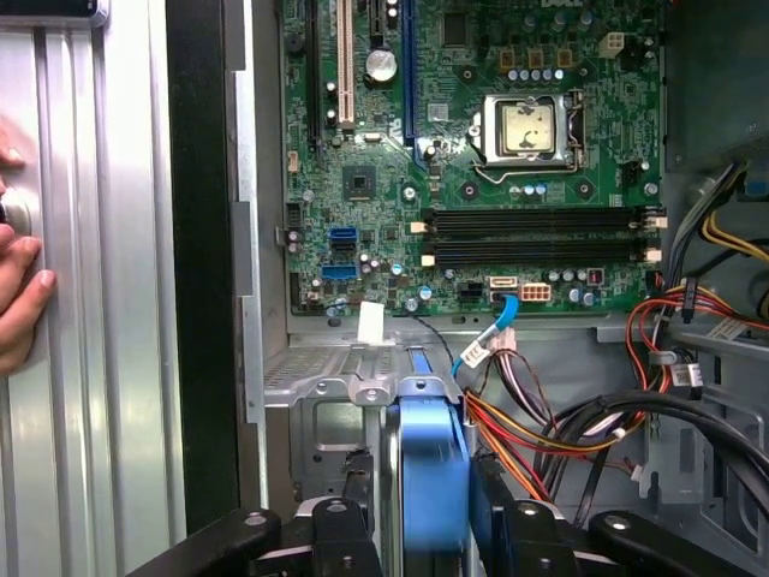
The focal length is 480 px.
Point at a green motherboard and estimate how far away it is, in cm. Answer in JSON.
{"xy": [474, 141], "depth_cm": 31.5}
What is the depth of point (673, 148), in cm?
31.7
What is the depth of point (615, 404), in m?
0.276
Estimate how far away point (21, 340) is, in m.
0.329
